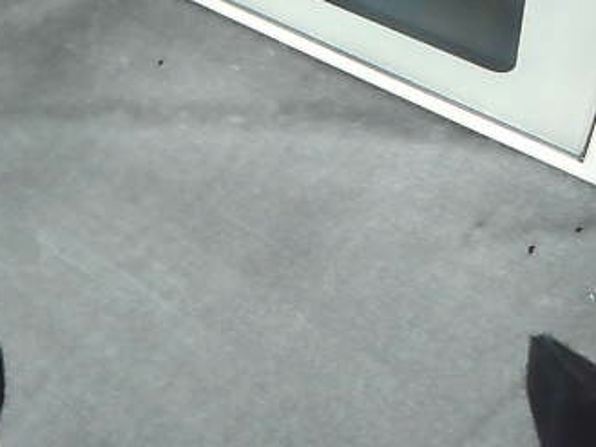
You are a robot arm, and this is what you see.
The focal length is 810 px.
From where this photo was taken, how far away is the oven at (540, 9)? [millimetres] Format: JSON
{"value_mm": 278}
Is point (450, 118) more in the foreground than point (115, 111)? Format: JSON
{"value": true}
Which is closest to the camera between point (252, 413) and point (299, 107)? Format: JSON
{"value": "point (252, 413)"}
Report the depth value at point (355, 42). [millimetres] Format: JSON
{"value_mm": 379}
